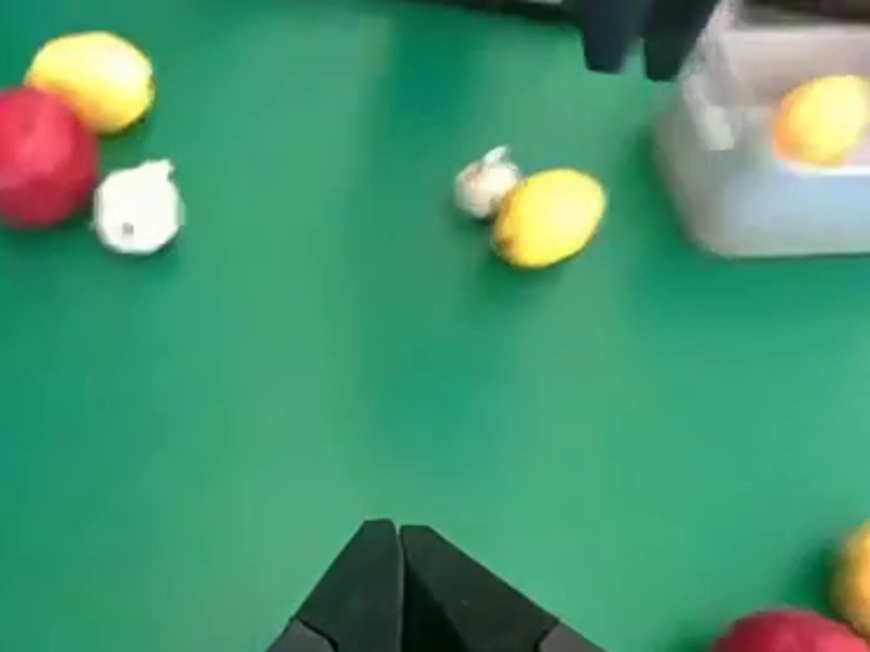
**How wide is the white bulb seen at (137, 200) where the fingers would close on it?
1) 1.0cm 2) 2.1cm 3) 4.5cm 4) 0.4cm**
3) 4.5cm

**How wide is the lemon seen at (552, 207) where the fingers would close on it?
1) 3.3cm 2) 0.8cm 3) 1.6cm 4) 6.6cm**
4) 6.6cm

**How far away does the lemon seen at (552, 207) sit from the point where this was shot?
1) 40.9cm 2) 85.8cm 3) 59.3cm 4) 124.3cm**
1) 40.9cm

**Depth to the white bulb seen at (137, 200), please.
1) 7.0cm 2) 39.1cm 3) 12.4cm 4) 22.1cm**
2) 39.1cm

